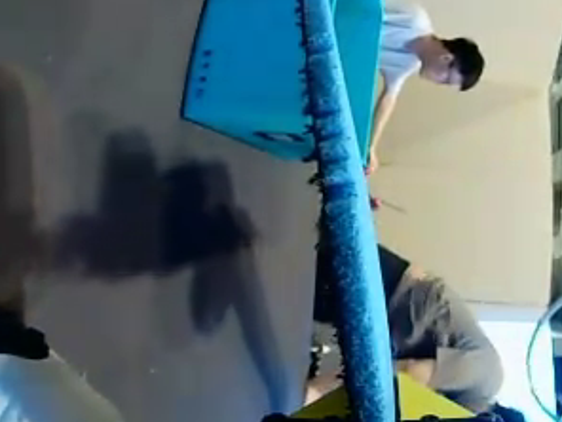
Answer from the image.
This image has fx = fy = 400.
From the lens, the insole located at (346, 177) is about 0.06 m away.
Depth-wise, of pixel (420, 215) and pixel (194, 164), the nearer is pixel (194, 164).
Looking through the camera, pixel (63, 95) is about 0.24 m away.
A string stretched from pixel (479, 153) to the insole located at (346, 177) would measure 2.58 m.
